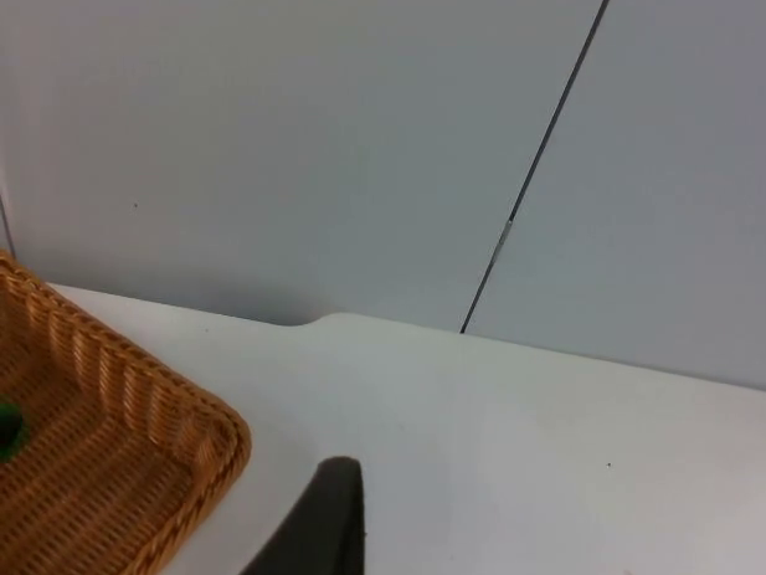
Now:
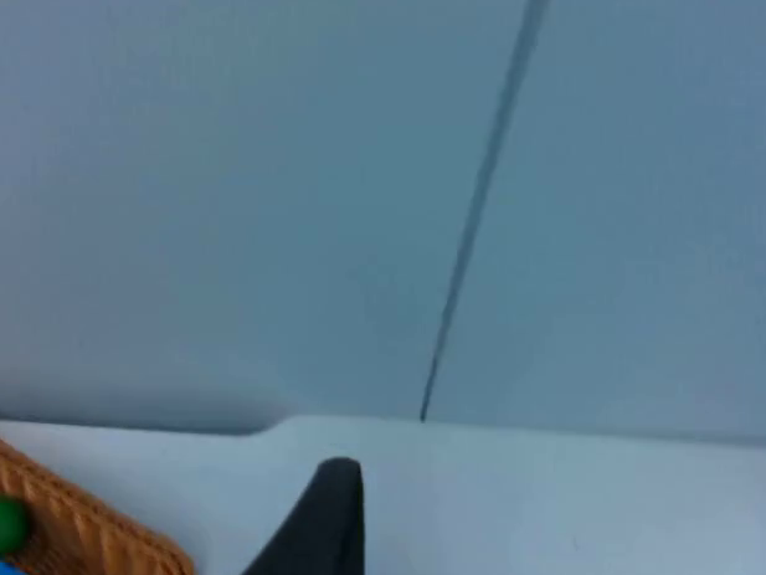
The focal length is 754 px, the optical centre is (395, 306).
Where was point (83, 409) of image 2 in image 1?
[125, 284]
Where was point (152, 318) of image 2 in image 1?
[218, 186]
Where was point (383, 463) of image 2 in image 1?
[421, 369]
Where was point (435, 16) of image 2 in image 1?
out of view
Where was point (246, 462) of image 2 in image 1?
[287, 352]
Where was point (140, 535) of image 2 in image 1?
[195, 392]
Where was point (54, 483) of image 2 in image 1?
[108, 334]
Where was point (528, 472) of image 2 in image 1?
[562, 394]
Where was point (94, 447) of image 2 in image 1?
[137, 319]
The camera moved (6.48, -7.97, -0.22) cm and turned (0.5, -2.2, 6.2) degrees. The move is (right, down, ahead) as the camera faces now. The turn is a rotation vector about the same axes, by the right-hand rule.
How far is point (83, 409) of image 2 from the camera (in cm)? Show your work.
Match in image 1: (125, 284)
Lens distortion: small
Without the rotation = (125, 284) rotated by (-0.5, 2.2, -6.2) degrees = (157, 318)
Shift in y = 318 - 409 = -91 px
Pixels from centre = 318 - 306 = 12 px
Depth = (focal length * move down - pixels from centre * move ahead) / shift = (754 * (-7.97) - 12 * (-0.22)) / (-91) = (-6009.38 - (-2.64)) / (-91) = -6006.74 / (-91) = 66.0 cm
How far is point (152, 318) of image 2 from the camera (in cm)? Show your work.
Match in image 1: (218, 186)
Lens distortion: small
Without the rotation = (218, 186) rotated by (-0.5, 2.2, -6.2) degrees = (237, 212)
Shift in y = 212 - 318 = -106 px
Pixels from centre = 212 - 306 = -94 px
Depth = (focal length * move down - pixels from centre * move ahead) / shift = (754 * (-7.97) - (-94) * (-0.22)) / (-106) = (-6009.38 - 20.68) / (-106) = -6030.06 / (-106) = 56.9 cm
